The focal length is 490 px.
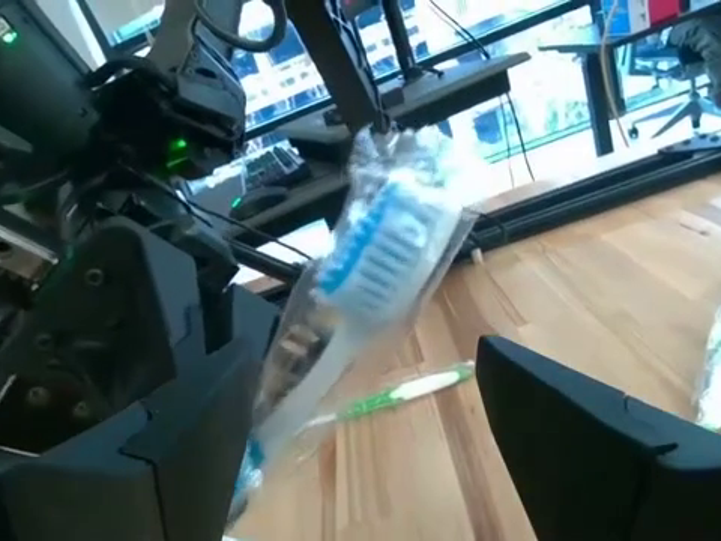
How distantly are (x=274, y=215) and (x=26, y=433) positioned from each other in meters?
0.768

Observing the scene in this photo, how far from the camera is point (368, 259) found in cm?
10.7

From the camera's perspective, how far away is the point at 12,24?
0.170 metres

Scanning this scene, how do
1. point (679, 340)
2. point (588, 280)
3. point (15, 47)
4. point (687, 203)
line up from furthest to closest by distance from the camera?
point (687, 203) > point (588, 280) > point (679, 340) > point (15, 47)

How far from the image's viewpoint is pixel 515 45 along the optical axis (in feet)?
10.322

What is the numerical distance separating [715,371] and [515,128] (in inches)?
127.01

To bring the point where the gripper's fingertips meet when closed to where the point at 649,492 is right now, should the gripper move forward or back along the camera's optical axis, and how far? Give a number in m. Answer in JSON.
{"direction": "back", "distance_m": 0.050}

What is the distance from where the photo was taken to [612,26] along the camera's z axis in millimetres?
1935

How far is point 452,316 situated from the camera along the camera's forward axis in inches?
20.03

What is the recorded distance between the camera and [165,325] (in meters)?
0.129

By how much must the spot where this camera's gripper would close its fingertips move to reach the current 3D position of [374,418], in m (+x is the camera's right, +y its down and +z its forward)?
(0.008, 0.106, 0.299)

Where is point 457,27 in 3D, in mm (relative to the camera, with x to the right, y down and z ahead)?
(619, -1565, 3166)

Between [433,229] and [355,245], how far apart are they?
0.68 inches

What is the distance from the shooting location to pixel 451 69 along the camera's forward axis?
111.6 cm

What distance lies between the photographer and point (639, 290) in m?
0.444

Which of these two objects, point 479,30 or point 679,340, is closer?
point 679,340

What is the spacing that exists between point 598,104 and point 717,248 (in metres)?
2.069

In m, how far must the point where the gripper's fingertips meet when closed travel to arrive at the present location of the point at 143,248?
0.073

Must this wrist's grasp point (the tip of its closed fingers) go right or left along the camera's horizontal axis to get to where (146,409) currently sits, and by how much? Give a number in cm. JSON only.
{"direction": "left", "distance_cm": 3.4}

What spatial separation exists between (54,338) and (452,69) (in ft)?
3.673

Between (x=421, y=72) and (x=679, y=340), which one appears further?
(x=421, y=72)

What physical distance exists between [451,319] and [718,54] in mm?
2585

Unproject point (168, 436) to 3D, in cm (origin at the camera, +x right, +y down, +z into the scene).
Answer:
(-2.5, 2.2, 6.2)

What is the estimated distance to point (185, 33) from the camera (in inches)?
10.83

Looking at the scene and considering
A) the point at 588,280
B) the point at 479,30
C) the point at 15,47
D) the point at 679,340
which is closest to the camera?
the point at 15,47

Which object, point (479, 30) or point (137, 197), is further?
point (479, 30)

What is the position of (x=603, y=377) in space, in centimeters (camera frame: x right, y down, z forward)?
(17.8, 7.9, 37.0)
